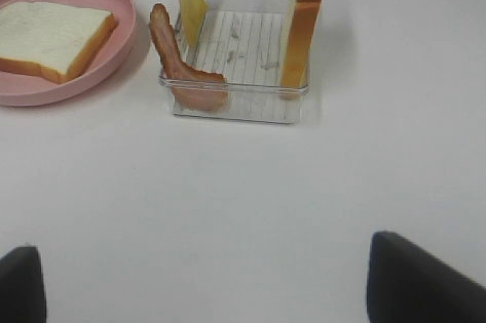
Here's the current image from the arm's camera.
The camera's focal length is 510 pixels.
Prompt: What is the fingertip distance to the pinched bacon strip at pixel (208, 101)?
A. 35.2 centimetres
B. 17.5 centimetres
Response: A

